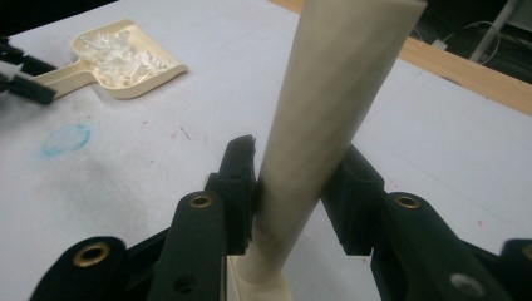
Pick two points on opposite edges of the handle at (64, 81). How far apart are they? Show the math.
Actual span ≈ 3.1 cm
Opposite edges: (60, 69), (69, 92)
Span in pixels = √((69 − 60)² + (92 − 69)²) = 25 px
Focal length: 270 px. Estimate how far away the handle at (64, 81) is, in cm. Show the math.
Depth = focal length × actual span ÷ span in pixels = 270 × 3.1 ÷ 25 = 33.5 cm
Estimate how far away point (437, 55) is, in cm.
40.8
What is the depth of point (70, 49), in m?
0.417
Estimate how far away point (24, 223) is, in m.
0.241
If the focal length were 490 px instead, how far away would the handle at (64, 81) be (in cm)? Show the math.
Depth = focal length × actual span ÷ span in pixels = 490 × 3.1 ÷ 25 = 60.8 cm
